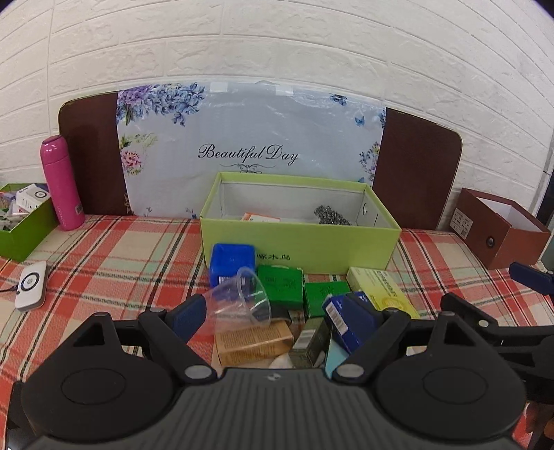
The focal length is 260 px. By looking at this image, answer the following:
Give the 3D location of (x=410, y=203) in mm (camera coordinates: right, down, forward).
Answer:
(297, -67, 501)

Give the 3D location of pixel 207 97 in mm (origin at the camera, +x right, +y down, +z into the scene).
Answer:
(-108, -226, 374)

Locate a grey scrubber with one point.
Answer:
(331, 215)

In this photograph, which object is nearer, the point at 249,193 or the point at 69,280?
the point at 69,280

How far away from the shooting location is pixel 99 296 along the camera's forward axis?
0.971ft

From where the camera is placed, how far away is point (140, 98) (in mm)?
361

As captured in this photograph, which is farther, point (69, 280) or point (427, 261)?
point (427, 261)

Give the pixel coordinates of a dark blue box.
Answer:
(346, 320)

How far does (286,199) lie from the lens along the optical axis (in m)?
0.475

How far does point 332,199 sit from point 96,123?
487 millimetres

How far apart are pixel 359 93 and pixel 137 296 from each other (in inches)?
19.37

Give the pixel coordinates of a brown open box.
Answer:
(499, 228)

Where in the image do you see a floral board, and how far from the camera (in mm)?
(249, 145), 424 mm

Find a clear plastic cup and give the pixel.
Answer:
[242, 305]

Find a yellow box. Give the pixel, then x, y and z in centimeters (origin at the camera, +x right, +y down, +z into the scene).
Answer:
(381,291), at (14.4, 7.6, 31.6)

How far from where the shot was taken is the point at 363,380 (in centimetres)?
5.6

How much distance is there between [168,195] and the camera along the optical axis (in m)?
0.467

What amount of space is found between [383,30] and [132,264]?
1.951ft

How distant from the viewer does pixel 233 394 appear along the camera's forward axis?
0.052m

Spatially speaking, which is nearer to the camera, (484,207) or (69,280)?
(69,280)

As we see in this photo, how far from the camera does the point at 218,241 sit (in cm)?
33.6

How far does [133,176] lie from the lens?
0.436 m

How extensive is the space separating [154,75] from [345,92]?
0.345 meters
